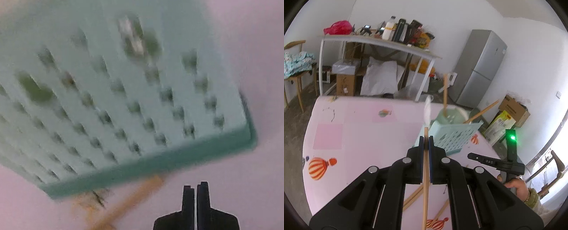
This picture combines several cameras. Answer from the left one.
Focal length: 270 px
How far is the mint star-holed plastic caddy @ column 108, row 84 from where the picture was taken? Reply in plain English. Depth: 12 centimeters.
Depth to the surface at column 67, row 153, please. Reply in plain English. Approximately 17 centimeters.
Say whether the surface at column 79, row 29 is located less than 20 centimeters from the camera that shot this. yes
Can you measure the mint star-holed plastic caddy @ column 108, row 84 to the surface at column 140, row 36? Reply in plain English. Estimated: 3 centimeters.
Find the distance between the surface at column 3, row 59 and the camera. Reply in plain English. Maybe 11 centimeters.
